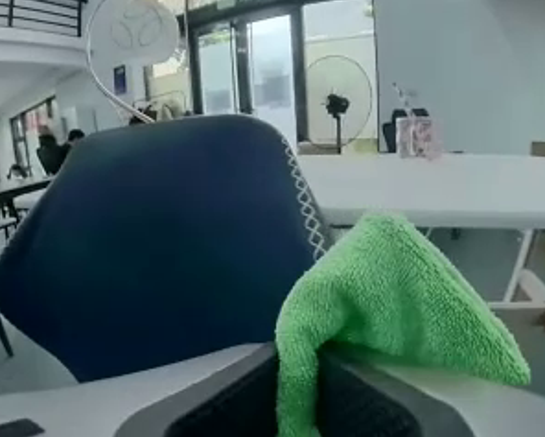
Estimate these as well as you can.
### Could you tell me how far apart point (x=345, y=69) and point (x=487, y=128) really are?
1.8 meters

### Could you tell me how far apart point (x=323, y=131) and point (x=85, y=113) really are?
4.0 meters

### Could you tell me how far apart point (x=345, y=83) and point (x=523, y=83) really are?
2.0 meters

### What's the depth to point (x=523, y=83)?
2.1 meters

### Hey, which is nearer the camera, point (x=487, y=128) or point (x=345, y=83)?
Point (x=487, y=128)

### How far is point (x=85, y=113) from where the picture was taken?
4.1 meters

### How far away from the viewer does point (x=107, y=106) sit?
4.1 meters

